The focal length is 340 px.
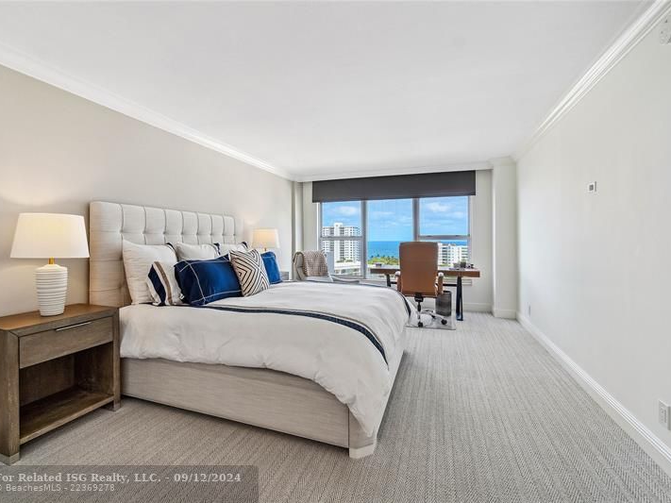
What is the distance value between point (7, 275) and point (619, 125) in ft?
13.1

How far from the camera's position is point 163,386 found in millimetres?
2262

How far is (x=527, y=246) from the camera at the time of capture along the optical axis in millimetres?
4475

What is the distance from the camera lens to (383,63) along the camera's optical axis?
233cm

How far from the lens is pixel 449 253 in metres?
5.90

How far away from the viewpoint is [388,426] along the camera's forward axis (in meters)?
2.12

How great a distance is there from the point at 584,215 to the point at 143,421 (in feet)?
11.5

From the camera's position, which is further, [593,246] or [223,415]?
[593,246]

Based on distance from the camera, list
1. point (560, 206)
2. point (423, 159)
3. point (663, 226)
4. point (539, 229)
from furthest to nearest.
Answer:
point (423, 159) > point (539, 229) > point (560, 206) > point (663, 226)

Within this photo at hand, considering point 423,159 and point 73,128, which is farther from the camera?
point 423,159

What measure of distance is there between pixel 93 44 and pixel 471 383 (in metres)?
3.57

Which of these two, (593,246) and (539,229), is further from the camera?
(539,229)

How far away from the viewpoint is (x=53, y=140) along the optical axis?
2318mm

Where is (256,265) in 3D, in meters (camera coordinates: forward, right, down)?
(3.01, -0.72, 0.13)

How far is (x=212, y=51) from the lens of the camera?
7.00ft

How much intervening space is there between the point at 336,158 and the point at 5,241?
150 inches

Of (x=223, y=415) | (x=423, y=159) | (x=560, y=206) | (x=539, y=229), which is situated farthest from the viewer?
(x=423, y=159)

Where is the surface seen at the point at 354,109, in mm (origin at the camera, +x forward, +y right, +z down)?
(3144, 168, -1311)

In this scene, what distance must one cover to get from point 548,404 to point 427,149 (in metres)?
3.25

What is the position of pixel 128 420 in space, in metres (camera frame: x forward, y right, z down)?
(2.14, -1.35, 1.10)

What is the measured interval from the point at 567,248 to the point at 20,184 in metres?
4.22

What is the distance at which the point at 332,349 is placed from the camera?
1.83m

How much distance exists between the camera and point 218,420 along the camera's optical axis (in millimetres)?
2169
